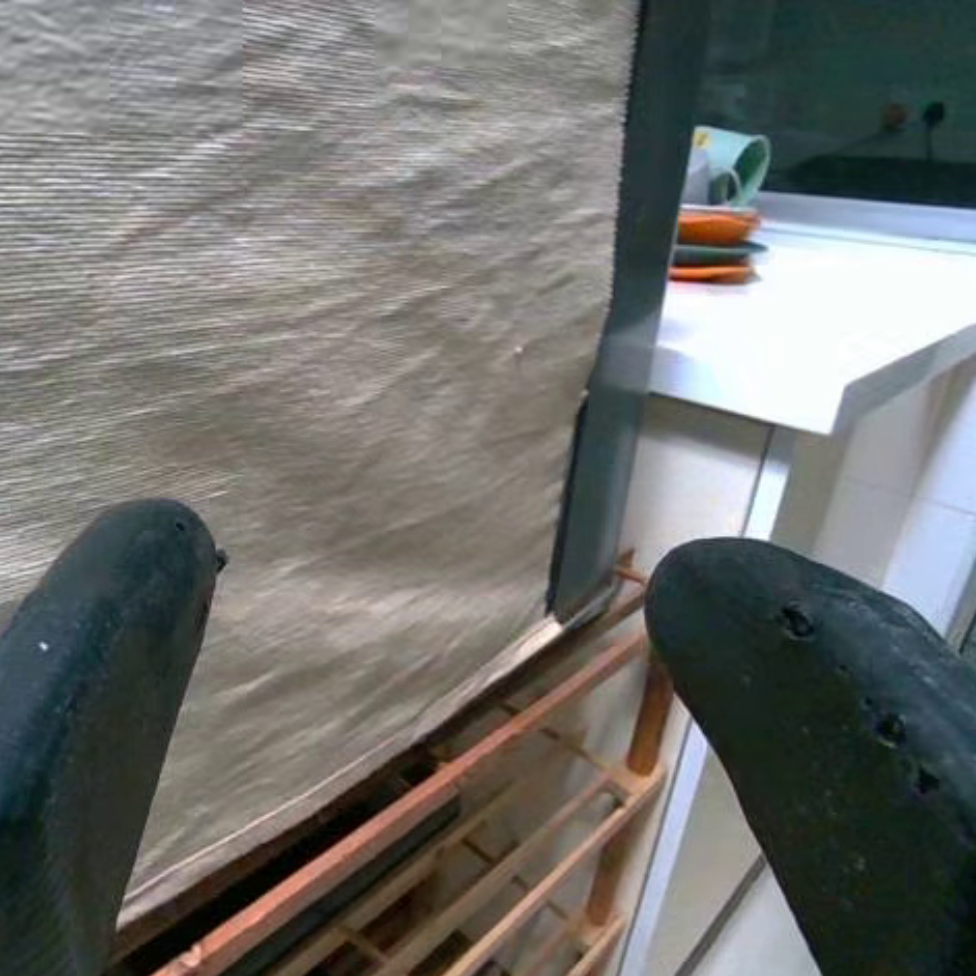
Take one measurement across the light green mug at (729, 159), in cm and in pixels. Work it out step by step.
Actual size ≈ 7.0 cm
Endpoints: (722, 202), (734, 132)
Apparent size = √((734 − 722)² + (202 − 132)²) = 71 px
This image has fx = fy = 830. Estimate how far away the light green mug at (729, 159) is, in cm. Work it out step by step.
Distance = focal length × actual size ÷ apparent size = 830 × 7.0 ÷ 71 = 81.8 cm
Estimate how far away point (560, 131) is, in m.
0.319
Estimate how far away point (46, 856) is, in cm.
5.8
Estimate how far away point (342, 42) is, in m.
0.237
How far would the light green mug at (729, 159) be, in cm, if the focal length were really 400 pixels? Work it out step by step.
Distance = focal length × actual size ÷ apparent size = 400 × 7.0 ÷ 71 = 39.4 cm
